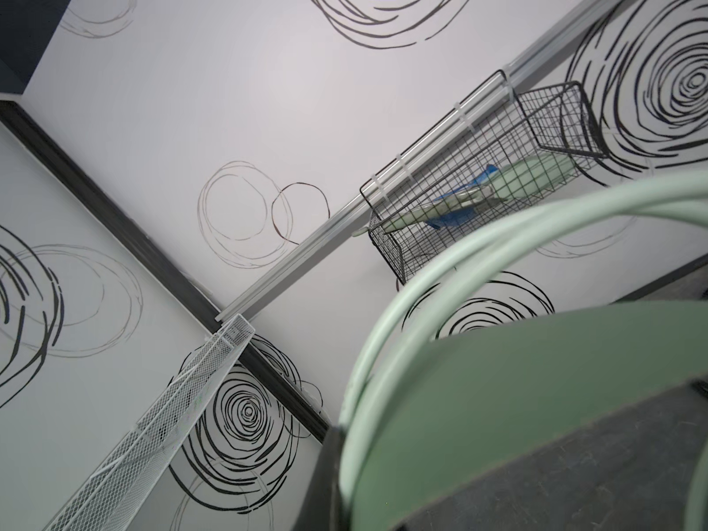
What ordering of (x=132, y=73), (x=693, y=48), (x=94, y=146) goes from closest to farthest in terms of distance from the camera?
(x=693, y=48) < (x=132, y=73) < (x=94, y=146)

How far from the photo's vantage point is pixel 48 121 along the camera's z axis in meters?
0.558

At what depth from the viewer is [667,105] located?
1.493 feet

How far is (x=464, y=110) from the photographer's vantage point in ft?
1.480

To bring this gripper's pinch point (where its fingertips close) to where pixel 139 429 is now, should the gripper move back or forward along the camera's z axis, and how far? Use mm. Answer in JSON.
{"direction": "forward", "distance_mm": 330}

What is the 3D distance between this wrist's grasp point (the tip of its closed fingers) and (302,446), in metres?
0.693

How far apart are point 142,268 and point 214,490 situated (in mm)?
419

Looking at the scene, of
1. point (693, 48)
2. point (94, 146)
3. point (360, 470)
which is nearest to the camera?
point (360, 470)

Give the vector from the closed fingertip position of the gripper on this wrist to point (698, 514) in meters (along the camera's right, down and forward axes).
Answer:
(0.350, 0.182, 0.205)

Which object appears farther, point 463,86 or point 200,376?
point 200,376

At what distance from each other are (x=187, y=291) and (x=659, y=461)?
787 millimetres

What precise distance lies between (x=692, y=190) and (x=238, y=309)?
2.140 ft

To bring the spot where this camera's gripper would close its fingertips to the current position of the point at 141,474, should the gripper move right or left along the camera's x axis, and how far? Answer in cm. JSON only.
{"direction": "left", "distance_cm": 27.4}

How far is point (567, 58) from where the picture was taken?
0.447 m

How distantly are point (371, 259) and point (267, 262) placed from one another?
219 millimetres

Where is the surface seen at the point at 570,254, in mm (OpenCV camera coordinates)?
(396, -18, 549)

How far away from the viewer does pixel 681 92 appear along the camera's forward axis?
0.448 metres

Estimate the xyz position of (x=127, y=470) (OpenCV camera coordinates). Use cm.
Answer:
(-29.3, 24.7, 37.4)

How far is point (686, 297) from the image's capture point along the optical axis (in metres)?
0.463

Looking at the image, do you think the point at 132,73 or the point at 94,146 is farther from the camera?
the point at 94,146

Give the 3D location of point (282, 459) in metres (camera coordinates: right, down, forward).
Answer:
(-0.153, 0.389, 0.626)

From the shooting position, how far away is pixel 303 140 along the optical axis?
1.727 feet

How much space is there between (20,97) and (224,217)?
0.413m

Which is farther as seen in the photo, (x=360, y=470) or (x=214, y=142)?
(x=214, y=142)

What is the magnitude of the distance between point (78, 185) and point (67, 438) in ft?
1.418

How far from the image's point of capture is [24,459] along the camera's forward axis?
34.4cm

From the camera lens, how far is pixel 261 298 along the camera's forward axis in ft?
2.159
